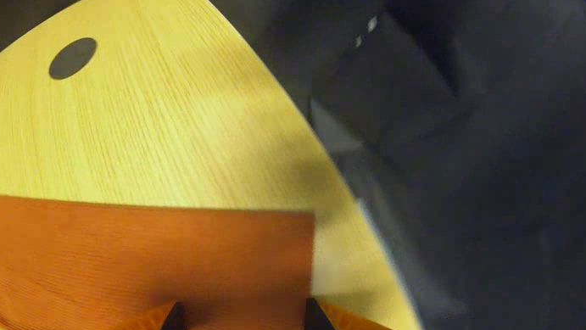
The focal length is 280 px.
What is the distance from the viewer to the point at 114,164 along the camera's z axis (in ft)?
0.473

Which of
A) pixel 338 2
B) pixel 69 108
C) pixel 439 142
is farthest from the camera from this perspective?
pixel 439 142

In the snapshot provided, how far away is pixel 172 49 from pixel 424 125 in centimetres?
60.1

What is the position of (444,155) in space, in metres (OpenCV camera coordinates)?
(0.370, -0.031, 0.592)

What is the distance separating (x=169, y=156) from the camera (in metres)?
0.150

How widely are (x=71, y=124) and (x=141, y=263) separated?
0.127 m

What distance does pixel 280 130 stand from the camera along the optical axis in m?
0.163

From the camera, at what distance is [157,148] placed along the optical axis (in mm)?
151

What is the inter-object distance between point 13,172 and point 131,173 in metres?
0.119

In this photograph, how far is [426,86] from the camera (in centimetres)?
54.6

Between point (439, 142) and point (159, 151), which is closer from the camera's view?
point (159, 151)

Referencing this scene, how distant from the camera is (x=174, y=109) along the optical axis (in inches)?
6.31

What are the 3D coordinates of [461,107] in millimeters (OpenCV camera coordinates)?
(355, -139, 480)

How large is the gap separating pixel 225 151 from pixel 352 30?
2.042ft

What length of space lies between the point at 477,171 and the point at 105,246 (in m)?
0.643

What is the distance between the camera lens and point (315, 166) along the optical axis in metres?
0.157

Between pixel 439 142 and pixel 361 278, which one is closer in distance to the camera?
pixel 361 278

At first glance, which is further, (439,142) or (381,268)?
(439,142)

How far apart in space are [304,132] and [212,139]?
0.055m

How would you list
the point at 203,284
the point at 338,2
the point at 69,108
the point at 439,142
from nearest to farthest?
the point at 203,284 → the point at 69,108 → the point at 338,2 → the point at 439,142

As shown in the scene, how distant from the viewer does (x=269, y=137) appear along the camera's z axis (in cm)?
16.1

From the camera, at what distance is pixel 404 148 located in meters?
0.723

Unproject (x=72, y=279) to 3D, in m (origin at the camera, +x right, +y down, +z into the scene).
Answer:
(-0.135, 0.081, 0.115)
